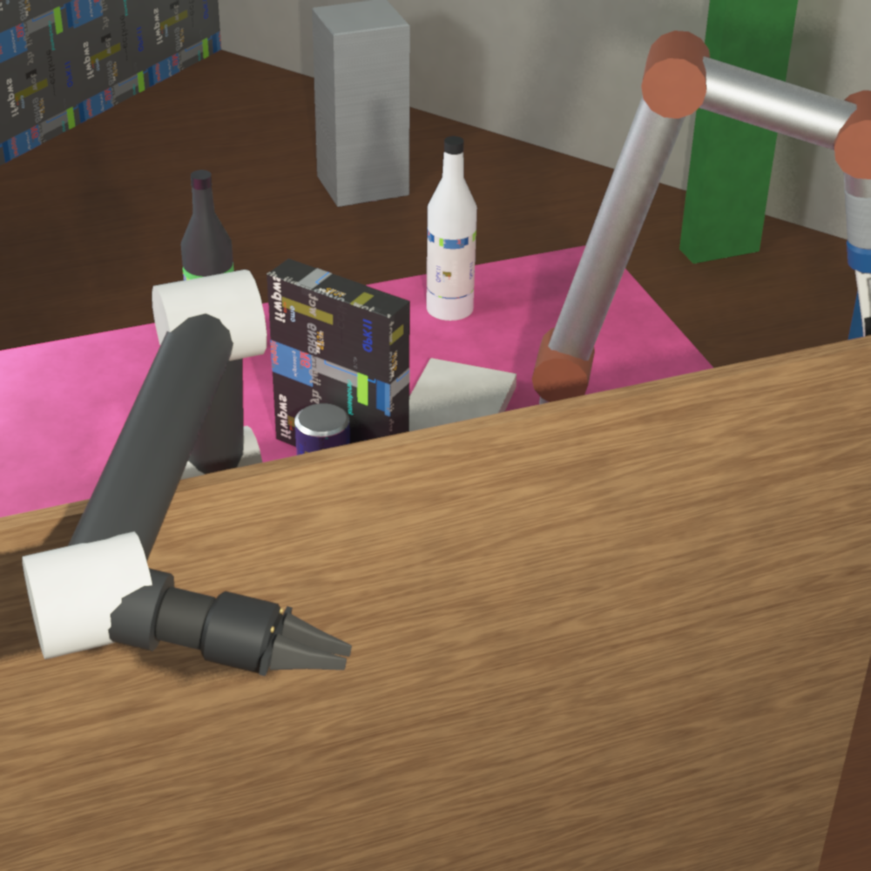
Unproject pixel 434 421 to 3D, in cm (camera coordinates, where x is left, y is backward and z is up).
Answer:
(0.2, -235.7, 2.1)

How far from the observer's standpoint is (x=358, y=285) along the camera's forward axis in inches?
85.45

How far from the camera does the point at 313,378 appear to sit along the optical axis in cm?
224.8

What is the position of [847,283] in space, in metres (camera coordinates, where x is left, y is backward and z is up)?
(-1.116, -4.396, 0.412)

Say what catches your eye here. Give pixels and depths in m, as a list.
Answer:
- bottle [451, 239]: 2.532 m

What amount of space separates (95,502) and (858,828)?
1.836 metres

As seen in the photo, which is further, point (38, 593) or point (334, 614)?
point (334, 614)

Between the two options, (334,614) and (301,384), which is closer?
(334,614)

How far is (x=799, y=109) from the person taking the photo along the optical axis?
191.5 cm

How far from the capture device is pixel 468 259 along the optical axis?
100.99 inches

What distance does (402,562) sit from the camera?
1846mm

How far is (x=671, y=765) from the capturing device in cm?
225.6

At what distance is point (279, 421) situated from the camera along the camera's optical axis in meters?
2.334

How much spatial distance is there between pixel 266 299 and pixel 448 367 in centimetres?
189.8

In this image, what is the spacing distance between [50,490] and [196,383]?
25.20 inches

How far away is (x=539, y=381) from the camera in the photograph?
7.233ft

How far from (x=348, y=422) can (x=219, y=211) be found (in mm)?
2575

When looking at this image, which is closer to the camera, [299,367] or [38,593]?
[38,593]
